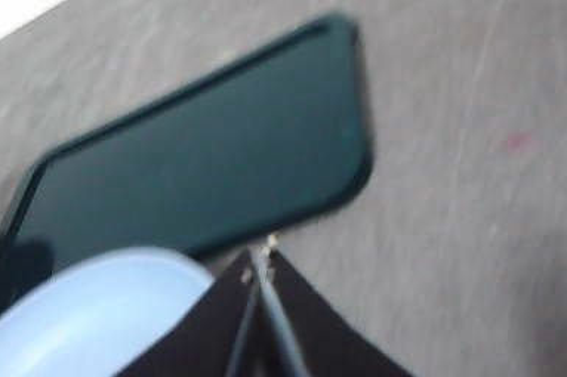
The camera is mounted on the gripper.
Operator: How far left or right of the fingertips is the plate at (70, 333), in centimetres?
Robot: left 9.0 centimetres
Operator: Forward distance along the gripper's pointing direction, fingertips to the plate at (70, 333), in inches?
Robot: 6.2 inches
